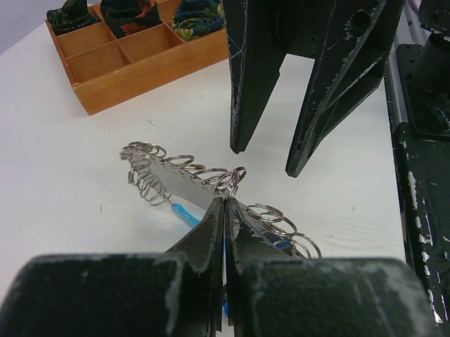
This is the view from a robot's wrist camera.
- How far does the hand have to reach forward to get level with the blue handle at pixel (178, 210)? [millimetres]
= 67
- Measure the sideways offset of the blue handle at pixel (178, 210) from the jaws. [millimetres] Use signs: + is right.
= -49
